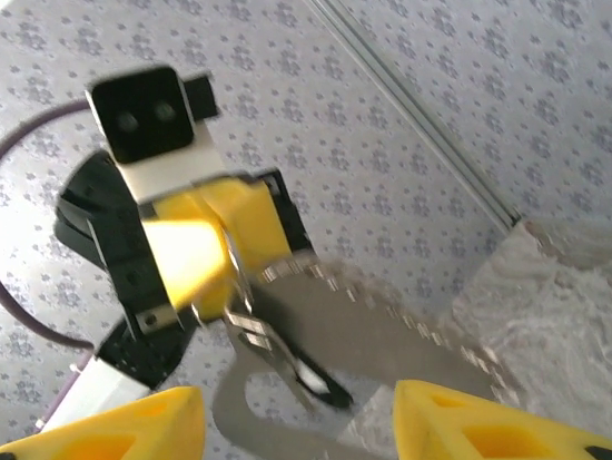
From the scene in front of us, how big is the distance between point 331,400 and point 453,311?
0.77m

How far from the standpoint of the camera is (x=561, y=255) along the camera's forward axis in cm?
75.3

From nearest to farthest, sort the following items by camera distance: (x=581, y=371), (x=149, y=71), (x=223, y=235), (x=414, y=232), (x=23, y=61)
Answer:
(x=223, y=235)
(x=149, y=71)
(x=581, y=371)
(x=23, y=61)
(x=414, y=232)

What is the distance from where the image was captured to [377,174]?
885mm

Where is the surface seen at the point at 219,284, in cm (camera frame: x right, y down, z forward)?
(-3.1, 2.0, 15.5)

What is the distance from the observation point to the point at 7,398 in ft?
2.39

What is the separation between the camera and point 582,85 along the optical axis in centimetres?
57.4

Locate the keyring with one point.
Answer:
(257, 329)

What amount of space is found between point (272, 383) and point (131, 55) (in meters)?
0.66

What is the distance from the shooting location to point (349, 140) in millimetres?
865

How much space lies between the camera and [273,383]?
859 millimetres

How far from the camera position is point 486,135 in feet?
2.65

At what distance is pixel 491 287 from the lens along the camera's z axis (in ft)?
2.70

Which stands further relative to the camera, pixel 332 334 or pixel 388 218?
pixel 388 218

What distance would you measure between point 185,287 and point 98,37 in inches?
29.17

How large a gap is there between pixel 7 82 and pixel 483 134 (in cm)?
82.9

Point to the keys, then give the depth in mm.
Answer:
(303,375), 148 mm

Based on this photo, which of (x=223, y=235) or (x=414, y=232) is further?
(x=414, y=232)

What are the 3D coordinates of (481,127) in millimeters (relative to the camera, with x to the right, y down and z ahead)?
(319, -187, 803)
